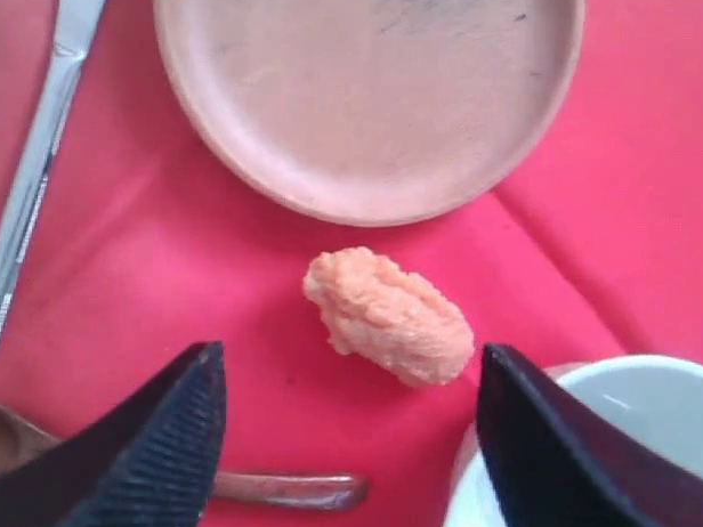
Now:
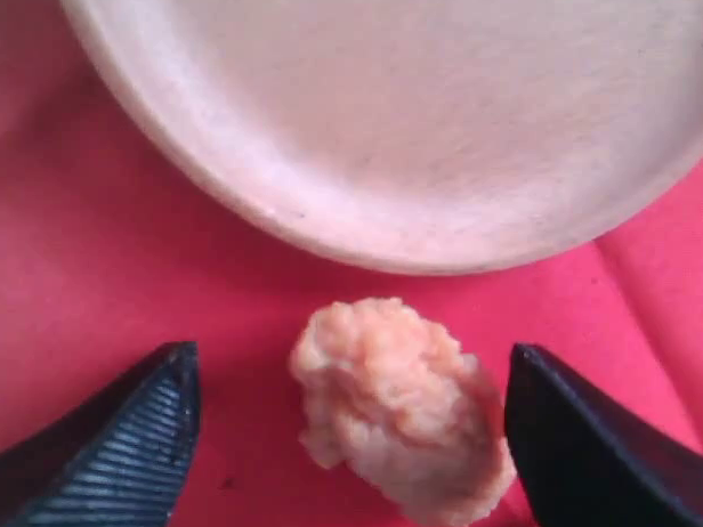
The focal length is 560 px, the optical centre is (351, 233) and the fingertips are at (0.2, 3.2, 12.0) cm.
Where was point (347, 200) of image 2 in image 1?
[336, 187]
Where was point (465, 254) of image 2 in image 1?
[406, 212]
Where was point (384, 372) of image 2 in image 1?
[348, 285]
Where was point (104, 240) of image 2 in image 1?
[203, 230]
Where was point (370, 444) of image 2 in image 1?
[354, 330]
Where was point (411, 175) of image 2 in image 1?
[371, 170]
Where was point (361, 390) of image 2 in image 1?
[340, 298]
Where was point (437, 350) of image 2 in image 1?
[385, 270]
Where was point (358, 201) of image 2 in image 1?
[343, 187]
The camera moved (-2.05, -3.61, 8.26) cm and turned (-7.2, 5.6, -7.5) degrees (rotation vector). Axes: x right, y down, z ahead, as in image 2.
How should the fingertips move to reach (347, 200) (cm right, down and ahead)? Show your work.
Same point in image 1: (336, 187)
Lens distortion: small
With the camera's turn undone = (336, 187) rotated by (7.2, -5.6, 7.5) degrees = (291, 109)
Shift in y = 109 - 200 = -91 px
Pixels from centre = 109 - 233 = -124 px
Depth = (focal length * move down - pixels from centre * move ahead) / shift = (560 * (-3.61) - (-124) * 8.26) / (-91) = (-2021.6 - (-1024.24)) / (-91) = -997.36 / (-91) = 11.0 cm
Right of the camera = (x - centre x) * depth / focal length = (347 - 351) * 11.0 / 560 = -0.1 cm
Down from the camera = (y - centre y) * depth / focal length = (200 - 233) * 11.0 / 560 = -0.6 cm
Offset = (right, down, depth) - fingertips = (-0.1, -0.6, 11.0) - (0.2, 3.2, 12.0) = (-0.3, -3.8, -1.0) cm
Between the fingers? no
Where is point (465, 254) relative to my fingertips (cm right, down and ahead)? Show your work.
Same point in image 1: (406, 212)
Lens distortion: small
With the camera's turn undone = (406, 212) rotated by (7.2, -5.6, 7.5) degrees = (358, 145)
Shift in y = 145 - 254 = -109 px
Pixels from centre = 145 - 233 = -88 px
Depth = (focal length * move down - pixels from centre * move ahead) / shift = (560 * (-3.61) - (-88) * 8.26) / (-109) = (-2021.6 - (-726.88)) / (-109) = -1294.72 / (-109) = 11.9 cm
Right of the camera = (x - centre x) * depth / focal length = (465 - 351) * 11.9 / 560 = 2.4 cm
Down from the camera = (y - centre y) * depth / focal length = (254 - 233) * 11.9 / 560 = 0.4 cm
Offset = (right, down, depth) - fingertips = (2.4, 0.4, 11.9) - (0.2, 3.2, 12.0) = (2.2, -2.8, -0.1) cm
Between the fingers? no
